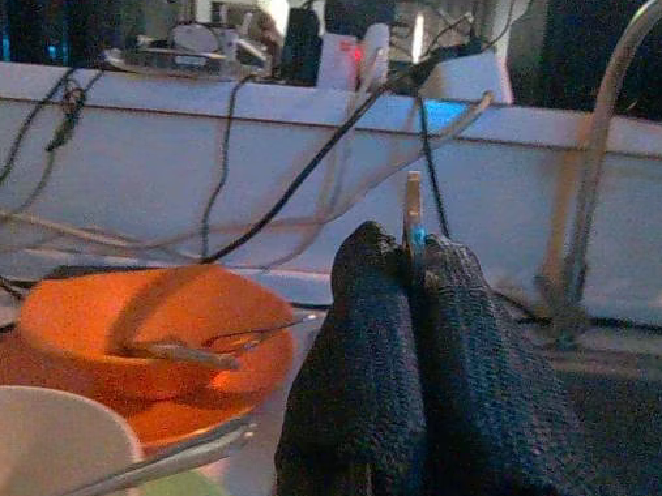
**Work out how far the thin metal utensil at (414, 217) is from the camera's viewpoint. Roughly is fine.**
86 millimetres

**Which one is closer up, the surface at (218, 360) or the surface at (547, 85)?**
the surface at (218, 360)

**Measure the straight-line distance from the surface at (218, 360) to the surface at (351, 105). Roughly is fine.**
298 millimetres

